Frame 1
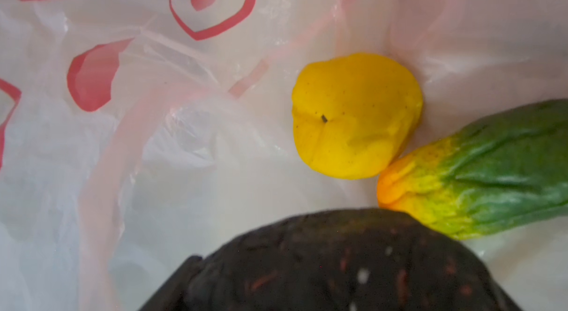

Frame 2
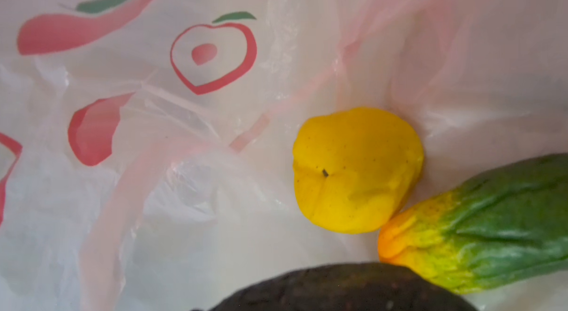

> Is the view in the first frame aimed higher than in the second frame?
no
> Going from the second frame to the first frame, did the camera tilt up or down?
down
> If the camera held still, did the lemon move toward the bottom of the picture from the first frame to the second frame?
yes
